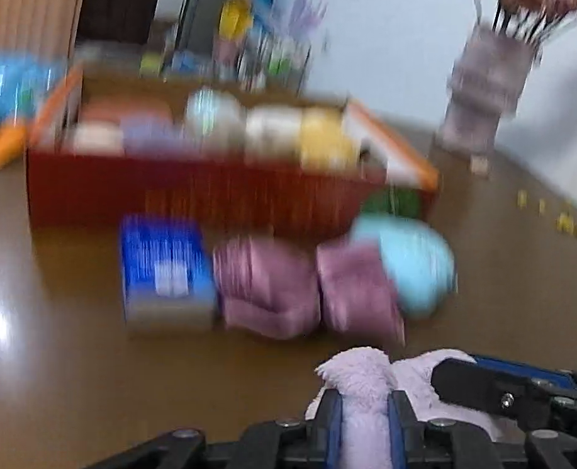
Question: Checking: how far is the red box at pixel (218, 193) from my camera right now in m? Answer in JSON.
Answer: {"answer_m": 0.33}

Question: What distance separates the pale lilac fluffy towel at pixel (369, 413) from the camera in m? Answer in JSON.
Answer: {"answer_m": 0.13}

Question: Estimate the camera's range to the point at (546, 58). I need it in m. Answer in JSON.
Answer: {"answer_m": 0.84}

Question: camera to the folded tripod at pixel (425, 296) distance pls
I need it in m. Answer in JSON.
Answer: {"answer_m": null}

